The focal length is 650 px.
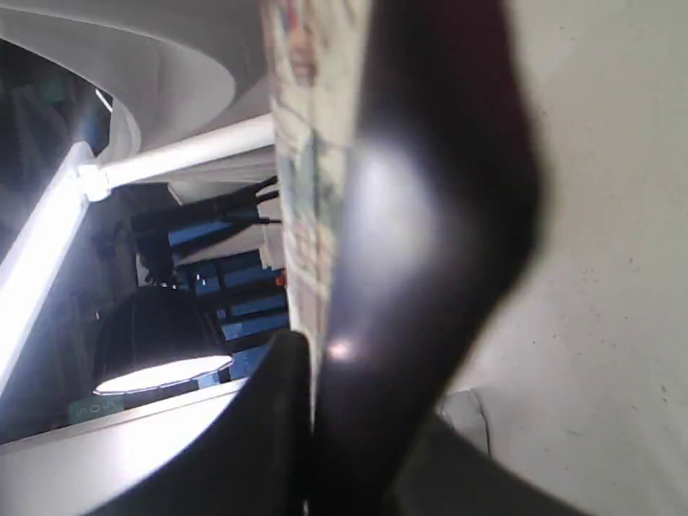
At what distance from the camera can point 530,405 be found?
559 millimetres

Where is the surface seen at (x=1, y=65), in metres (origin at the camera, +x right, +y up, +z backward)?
(-2.491, 1.397, -4.646)

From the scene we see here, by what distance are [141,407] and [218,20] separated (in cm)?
291.5

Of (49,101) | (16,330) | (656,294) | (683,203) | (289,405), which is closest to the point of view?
(289,405)

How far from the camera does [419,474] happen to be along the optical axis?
7.1 centimetres

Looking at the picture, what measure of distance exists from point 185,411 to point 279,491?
4063mm

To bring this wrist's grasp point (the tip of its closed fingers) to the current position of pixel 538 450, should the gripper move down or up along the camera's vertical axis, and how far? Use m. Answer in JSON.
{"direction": "down", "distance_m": 0.138}

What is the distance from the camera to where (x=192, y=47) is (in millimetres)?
1920

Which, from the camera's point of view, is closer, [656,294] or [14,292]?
[656,294]

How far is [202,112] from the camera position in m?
2.328

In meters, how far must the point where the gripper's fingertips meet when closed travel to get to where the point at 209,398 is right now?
4.010

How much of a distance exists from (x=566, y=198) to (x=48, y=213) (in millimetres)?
356

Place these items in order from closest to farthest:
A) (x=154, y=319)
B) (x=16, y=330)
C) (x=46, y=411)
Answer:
(x=16, y=330), (x=154, y=319), (x=46, y=411)

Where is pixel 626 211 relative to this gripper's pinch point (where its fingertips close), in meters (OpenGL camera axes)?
(0.142, 0.046, -0.205)

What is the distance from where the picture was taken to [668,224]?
297 mm

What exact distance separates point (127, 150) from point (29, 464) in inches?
95.87

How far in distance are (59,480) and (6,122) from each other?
9.673 feet

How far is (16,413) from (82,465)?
108.1 cm

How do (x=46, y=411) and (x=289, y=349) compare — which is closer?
(x=289, y=349)

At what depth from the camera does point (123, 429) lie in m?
3.918

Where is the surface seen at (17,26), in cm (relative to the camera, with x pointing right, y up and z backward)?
(-84.8, 60.0, -165.8)

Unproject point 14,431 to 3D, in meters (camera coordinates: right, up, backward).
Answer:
(-2.286, -1.198, -4.574)

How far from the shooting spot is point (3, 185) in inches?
195.50

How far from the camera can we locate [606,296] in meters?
0.373

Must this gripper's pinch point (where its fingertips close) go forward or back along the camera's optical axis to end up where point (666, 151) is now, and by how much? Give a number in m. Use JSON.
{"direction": "forward", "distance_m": 0.159}

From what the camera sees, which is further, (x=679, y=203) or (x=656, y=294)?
(x=656, y=294)

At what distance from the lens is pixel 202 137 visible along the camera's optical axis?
1.824 feet
